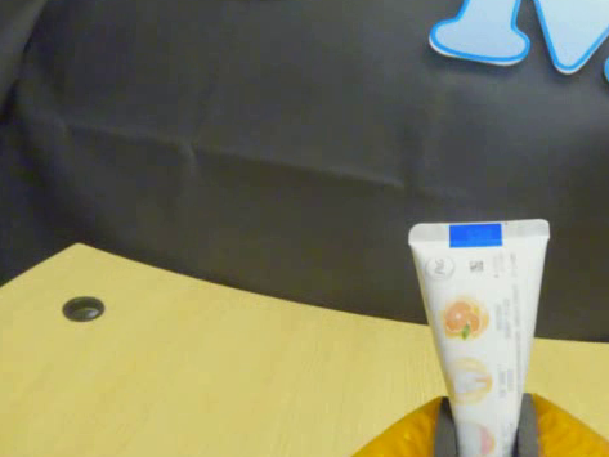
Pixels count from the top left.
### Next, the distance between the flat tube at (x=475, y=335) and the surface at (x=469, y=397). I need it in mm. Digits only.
24

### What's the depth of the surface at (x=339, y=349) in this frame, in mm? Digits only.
469

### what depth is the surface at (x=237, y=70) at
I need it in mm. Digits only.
535

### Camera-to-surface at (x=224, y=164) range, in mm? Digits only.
582

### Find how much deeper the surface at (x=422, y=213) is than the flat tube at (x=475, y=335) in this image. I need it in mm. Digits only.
420

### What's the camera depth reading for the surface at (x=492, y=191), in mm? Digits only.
472

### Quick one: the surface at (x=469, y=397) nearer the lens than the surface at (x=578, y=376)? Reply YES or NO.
YES

